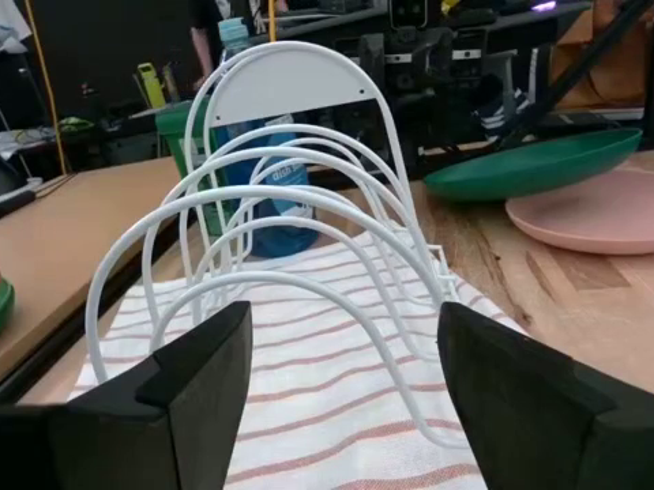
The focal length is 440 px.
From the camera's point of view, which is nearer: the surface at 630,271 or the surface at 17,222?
The surface at 630,271
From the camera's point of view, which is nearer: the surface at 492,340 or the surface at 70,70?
The surface at 492,340
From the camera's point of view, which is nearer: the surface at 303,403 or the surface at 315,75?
The surface at 303,403
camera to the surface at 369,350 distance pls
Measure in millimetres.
~355 mm
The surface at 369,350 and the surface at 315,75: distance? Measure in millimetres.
~246 mm
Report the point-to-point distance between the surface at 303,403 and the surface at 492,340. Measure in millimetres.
~256 mm
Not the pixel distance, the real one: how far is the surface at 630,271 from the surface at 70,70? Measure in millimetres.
~3371 mm
